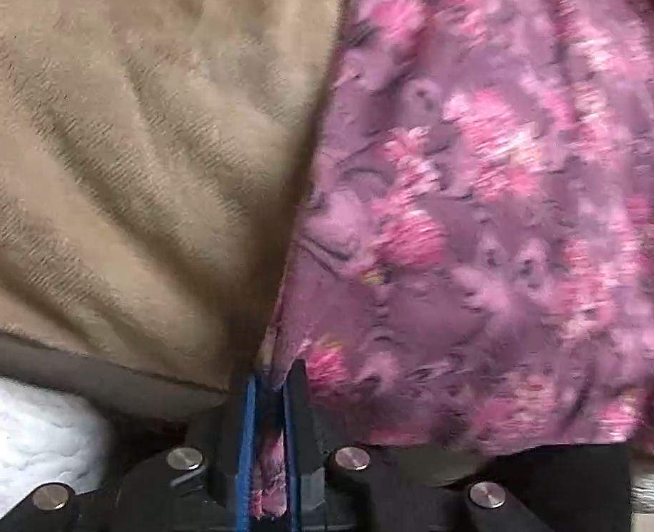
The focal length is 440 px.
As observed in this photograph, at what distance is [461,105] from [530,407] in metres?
0.118

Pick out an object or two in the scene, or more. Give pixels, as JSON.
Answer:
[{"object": "tan plush cushion", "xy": [43, 80]}]

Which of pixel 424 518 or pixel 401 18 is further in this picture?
pixel 401 18

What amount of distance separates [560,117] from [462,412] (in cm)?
12.5

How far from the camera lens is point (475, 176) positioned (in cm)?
14.4

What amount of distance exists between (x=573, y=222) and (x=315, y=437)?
13.4 cm

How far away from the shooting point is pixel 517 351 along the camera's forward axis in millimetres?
152

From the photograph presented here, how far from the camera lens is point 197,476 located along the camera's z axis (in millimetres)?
70

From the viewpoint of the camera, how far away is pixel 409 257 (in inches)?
5.38

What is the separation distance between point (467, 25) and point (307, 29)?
6.5 centimetres

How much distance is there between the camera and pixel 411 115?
0.134m

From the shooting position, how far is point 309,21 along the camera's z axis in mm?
135

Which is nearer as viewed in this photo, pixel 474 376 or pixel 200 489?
pixel 200 489

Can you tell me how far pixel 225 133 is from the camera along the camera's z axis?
12.6 cm

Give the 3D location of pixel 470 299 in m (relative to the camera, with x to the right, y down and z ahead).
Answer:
(0.049, 0.011, 0.145)

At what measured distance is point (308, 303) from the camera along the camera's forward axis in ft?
0.408

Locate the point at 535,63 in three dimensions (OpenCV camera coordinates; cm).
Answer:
(9.1, -8.5, 15.8)
